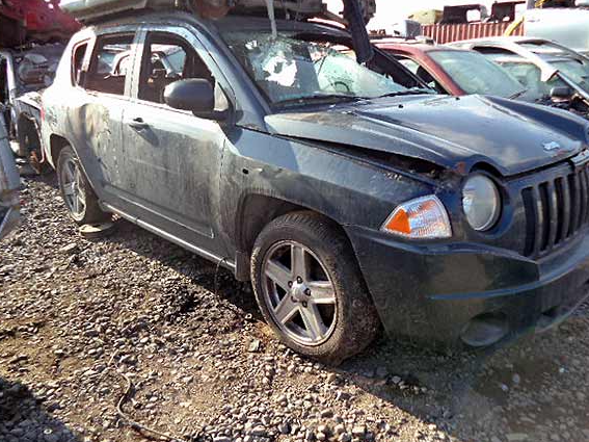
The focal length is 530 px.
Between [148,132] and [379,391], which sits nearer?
[379,391]

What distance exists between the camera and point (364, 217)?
2.37 m

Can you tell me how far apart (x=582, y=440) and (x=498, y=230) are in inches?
38.6

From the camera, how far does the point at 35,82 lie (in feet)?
24.3

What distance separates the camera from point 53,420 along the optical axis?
250cm

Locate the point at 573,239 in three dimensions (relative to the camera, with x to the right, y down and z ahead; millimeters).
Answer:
(1420, 95, 2673)

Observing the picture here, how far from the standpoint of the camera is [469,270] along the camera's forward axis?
223 cm

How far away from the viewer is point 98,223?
193 inches

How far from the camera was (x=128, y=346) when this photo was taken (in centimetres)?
308

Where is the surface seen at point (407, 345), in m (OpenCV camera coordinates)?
(0.61, 0.67, 2.84)

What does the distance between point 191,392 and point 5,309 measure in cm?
170

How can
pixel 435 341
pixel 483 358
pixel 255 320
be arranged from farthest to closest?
pixel 255 320 → pixel 483 358 → pixel 435 341

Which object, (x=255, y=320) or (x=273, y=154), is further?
(x=255, y=320)

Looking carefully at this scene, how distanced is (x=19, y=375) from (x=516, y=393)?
8.46 ft

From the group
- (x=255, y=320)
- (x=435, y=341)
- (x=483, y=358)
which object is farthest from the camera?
(x=255, y=320)

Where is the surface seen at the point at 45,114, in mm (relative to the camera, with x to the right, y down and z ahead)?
(-2355, -1001, 5010)

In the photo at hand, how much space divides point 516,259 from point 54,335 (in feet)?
8.71

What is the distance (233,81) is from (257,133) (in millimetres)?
376

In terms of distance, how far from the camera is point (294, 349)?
2907 mm

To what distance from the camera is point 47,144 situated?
203 inches

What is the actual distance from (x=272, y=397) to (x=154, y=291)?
147cm

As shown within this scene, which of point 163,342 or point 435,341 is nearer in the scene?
point 435,341

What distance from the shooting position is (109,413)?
2535mm
